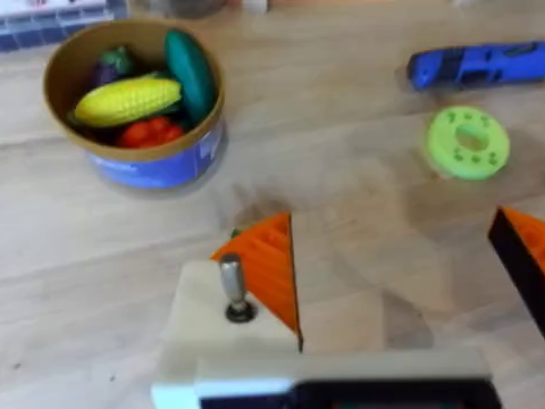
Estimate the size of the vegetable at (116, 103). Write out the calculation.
Actual span: about 9.0 cm
Edges: (75, 116), (180, 84)
Span in the image = sqrt((180 - 75)^2 + (116 - 84)^2) = 110 px
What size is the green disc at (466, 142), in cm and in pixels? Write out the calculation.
Actual span: about 8.9 cm
Edges: (431, 125), (505, 162)
Span in the image = sqrt((505 - 431)^2 + (162 - 125)^2) = 83 px
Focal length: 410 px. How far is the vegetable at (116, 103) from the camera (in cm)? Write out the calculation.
Distance = focal length * actual span / span in the image = 410 * 9.0 / 110 = 33.5 cm
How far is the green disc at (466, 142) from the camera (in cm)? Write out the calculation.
Distance = focal length * actual span / span in the image = 410 * 8.9 / 83 = 44.0 cm
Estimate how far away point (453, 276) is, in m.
0.401
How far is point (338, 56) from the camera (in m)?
0.524
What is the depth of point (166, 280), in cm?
36.5
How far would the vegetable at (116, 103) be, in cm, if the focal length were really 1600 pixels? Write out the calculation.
Distance = focal length * actual span / span in the image = 1600 * 9.0 / 110 = 130.9 cm
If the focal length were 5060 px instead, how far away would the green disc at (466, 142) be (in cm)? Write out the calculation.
Distance = focal length * actual span / span in the image = 5060 * 8.9 / 83 = 542.6 cm
